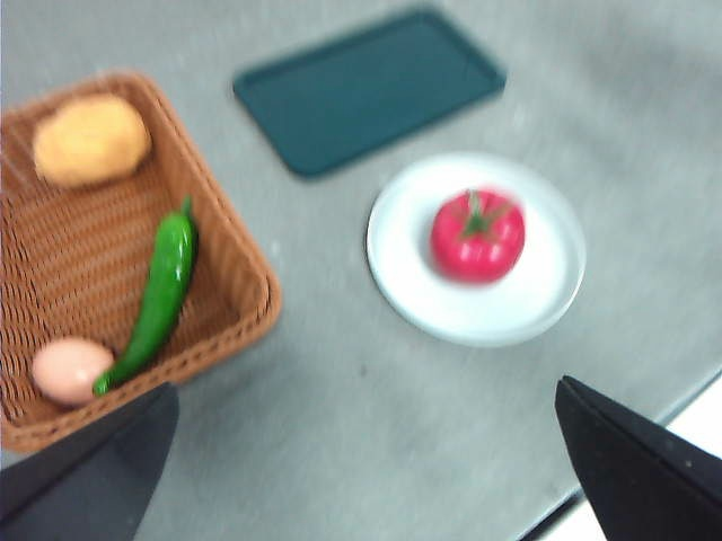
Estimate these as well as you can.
The camera is separated from the yellow-orange fruit at (94,136) by 42 centimetres.
The distance from the camera to the egg at (69,370) is 34 centimetres.
Behind the point at (51,449), at a greater camera distance, sits the green pepper at (164,289), by 30 centimetres.
The estimated depth of the wicker basket at (243,282) from the camera is 39 centimetres.
